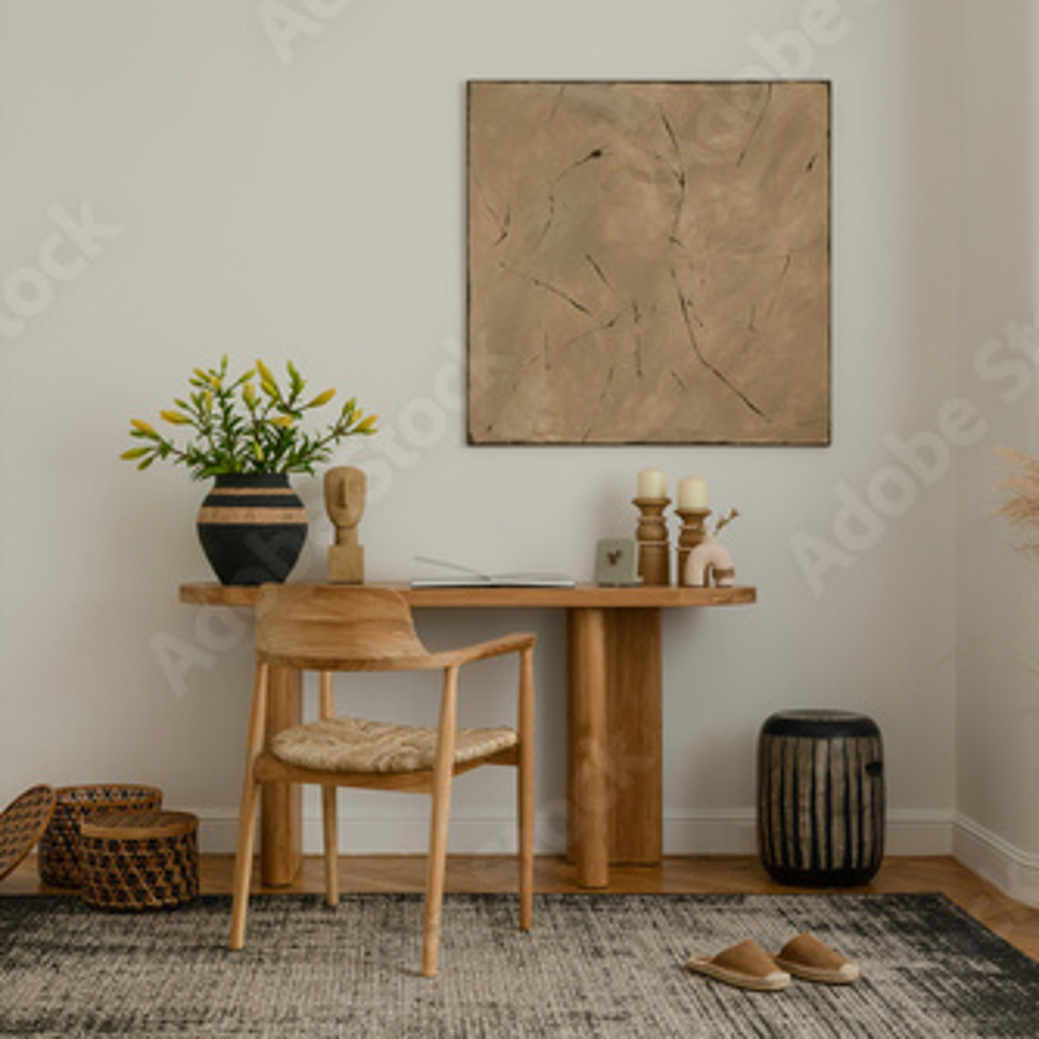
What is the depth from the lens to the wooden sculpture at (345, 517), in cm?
391.8
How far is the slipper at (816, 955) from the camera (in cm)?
290.5
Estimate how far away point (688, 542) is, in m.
3.955
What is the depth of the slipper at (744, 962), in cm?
287.1
